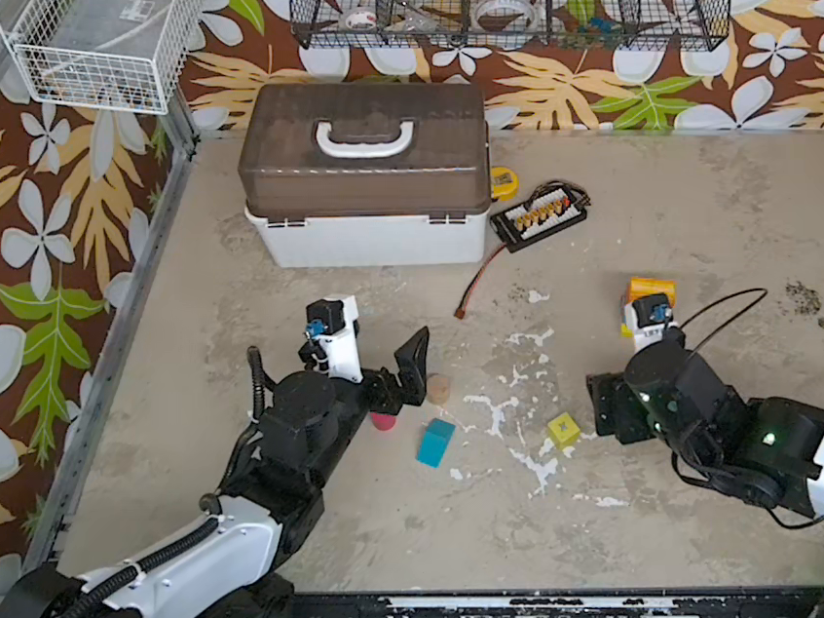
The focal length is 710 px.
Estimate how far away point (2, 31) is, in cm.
74.0
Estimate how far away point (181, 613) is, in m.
0.51
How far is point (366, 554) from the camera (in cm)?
81.5
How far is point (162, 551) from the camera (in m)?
0.51
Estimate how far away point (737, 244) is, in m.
1.10
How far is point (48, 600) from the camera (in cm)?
44.4
